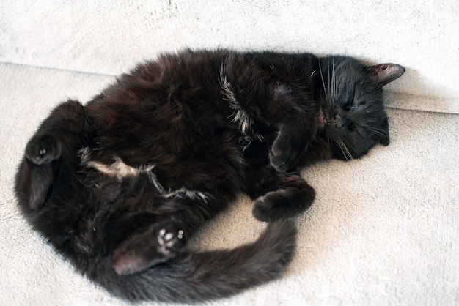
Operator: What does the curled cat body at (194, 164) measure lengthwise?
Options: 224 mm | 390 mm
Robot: 390 mm
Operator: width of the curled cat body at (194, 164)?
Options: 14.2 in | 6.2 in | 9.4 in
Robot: 9.4 in
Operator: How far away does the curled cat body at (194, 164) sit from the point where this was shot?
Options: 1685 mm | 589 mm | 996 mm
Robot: 589 mm
